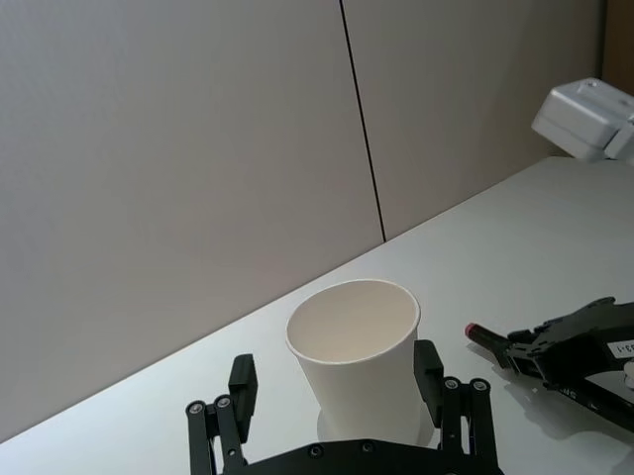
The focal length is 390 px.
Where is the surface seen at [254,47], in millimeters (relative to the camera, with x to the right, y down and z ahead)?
(-70, -201, 423)

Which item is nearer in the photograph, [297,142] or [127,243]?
[127,243]

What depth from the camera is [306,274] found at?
1.743ft

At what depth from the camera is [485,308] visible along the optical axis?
1.329 ft

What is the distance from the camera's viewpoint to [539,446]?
10.47 inches

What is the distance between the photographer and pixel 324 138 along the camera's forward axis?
496 millimetres

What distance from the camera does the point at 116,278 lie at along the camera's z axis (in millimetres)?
403

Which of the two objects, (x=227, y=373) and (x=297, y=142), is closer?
(x=227, y=373)

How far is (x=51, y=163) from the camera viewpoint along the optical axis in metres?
0.35

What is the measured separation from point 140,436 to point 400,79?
1.695ft

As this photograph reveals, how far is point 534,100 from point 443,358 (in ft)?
1.89

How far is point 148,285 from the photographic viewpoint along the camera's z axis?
1.386ft

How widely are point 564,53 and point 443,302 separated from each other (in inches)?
23.44

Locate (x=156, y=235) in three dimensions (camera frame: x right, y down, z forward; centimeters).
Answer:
(-17.3, 0.4, 41.6)

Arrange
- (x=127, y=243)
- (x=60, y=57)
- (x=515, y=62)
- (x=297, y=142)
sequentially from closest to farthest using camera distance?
1. (x=60, y=57)
2. (x=127, y=243)
3. (x=297, y=142)
4. (x=515, y=62)

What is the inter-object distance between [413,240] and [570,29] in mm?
520

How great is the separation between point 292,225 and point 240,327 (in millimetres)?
142

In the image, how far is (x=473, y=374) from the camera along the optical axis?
33.1cm

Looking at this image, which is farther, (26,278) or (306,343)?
(26,278)

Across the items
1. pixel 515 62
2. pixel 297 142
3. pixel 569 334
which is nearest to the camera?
pixel 569 334

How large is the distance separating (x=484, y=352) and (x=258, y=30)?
399 mm

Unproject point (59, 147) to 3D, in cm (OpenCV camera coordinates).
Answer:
(-23.5, -7.6, 35.2)

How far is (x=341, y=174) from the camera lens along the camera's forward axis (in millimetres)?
522
